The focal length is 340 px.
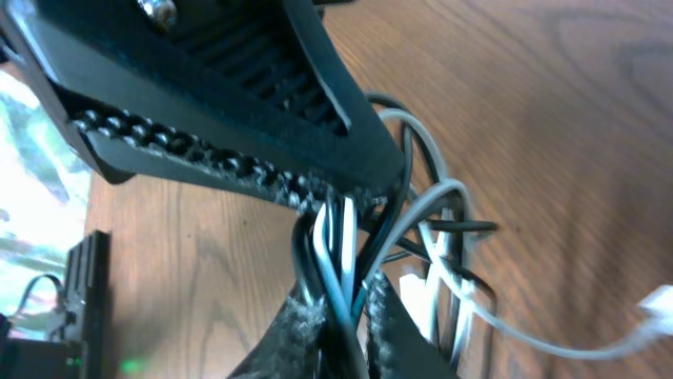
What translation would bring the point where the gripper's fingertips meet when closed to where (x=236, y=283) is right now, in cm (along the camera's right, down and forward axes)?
(-10.5, 6.9, 27.5)

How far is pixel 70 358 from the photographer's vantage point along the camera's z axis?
38.6 cm

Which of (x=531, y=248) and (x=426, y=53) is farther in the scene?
(x=426, y=53)

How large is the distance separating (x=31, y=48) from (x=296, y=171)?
5.6 cm

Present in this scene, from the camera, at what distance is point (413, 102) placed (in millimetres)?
381

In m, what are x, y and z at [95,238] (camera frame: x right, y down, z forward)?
(-0.360, 0.076, 0.511)

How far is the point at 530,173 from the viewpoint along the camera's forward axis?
28.5 centimetres

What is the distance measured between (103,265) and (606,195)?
0.595 meters

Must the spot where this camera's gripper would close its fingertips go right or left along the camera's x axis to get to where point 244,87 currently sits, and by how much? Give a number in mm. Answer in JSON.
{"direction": "left", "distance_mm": 19}

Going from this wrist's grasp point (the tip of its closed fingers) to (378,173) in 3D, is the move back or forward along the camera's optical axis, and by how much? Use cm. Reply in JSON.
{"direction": "back", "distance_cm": 1.7}

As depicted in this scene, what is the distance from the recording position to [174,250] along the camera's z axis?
444 millimetres

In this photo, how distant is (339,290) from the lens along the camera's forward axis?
8.0cm

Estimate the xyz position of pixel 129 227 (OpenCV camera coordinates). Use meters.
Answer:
(-0.309, 0.061, 0.515)

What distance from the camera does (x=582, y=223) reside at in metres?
0.250

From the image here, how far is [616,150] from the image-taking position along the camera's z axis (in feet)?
0.866

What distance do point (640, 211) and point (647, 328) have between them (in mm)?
80

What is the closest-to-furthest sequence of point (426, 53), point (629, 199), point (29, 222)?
point (629, 199), point (426, 53), point (29, 222)

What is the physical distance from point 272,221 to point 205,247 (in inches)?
3.90

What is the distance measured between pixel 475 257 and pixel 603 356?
0.096m

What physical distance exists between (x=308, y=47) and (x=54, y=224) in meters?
1.123

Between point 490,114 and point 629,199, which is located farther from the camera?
point 490,114

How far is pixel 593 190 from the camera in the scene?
0.258 m

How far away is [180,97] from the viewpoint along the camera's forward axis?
2.54 inches

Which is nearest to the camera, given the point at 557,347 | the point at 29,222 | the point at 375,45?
the point at 557,347

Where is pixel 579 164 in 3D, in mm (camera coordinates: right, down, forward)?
(198, -19, 271)

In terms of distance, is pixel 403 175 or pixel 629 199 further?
pixel 629 199

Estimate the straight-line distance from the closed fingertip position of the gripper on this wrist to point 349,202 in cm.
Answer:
3.4
